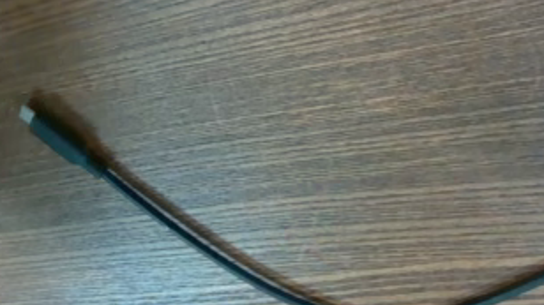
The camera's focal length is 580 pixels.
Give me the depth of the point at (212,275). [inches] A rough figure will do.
9in
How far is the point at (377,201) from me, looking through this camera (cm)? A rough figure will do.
20cm
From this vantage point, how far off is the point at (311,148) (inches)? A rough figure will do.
8in
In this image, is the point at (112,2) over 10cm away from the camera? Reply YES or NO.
YES
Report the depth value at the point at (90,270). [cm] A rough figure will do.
24cm
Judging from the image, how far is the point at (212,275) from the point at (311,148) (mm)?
69mm
